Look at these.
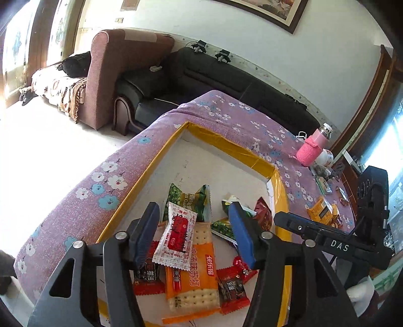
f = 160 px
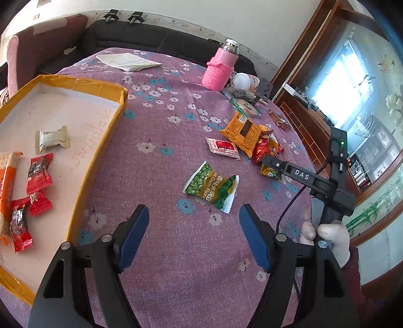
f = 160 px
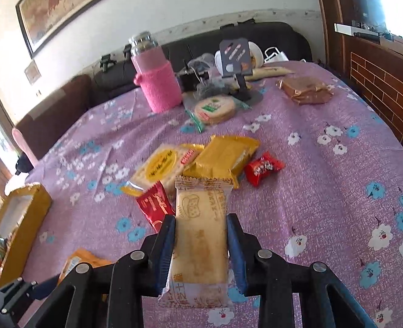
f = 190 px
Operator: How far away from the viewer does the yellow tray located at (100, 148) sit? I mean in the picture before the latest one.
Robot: Approximately 14.2 cm.
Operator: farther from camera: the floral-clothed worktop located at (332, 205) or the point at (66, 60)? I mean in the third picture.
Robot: That would be the point at (66, 60).
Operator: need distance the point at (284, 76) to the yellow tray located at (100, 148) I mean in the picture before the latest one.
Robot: Straight line: 183.0 cm.
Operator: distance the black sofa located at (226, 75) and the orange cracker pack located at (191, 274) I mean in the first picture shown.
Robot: Close to 151.9 cm.
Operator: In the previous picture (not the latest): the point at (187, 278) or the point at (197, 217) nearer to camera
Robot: the point at (187, 278)
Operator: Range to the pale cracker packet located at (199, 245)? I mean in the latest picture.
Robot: Approximately 10.7 cm.
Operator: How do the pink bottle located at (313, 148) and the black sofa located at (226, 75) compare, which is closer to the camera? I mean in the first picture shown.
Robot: The pink bottle sits closer.
